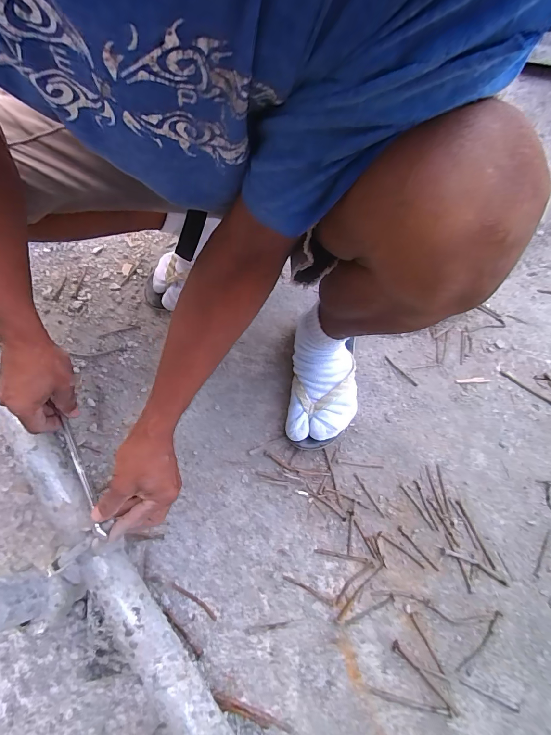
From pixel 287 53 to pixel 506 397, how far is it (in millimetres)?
633

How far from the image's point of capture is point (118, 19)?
16.1 centimetres

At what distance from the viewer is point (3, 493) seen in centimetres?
49.9

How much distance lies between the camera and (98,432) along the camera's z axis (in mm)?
544

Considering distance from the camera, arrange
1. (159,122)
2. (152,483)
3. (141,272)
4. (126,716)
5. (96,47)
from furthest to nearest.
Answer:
(141,272) > (126,716) > (152,483) > (159,122) > (96,47)

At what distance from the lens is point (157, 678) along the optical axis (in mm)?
336

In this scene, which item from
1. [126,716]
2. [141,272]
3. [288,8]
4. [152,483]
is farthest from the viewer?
[141,272]

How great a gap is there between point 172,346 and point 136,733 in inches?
18.09

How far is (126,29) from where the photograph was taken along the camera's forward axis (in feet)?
0.539

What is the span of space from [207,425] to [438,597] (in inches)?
16.17

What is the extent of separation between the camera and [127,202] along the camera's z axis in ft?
1.352

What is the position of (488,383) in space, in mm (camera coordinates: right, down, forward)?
(382, 30, 620)

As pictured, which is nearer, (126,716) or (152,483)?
(152,483)

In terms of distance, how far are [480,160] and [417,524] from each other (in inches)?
19.51

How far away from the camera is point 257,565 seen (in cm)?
47.4

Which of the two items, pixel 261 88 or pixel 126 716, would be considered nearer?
pixel 261 88

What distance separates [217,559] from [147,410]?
258mm

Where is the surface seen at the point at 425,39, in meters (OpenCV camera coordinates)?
(0.060, -0.131, 0.138)

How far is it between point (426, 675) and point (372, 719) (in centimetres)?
8.5

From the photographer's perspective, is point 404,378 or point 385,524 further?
point 404,378

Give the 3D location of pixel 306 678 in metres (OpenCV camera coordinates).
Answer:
(0.039, 0.391, 0.427)

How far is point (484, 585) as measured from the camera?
1.595ft

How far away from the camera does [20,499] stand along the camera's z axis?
1.616 ft
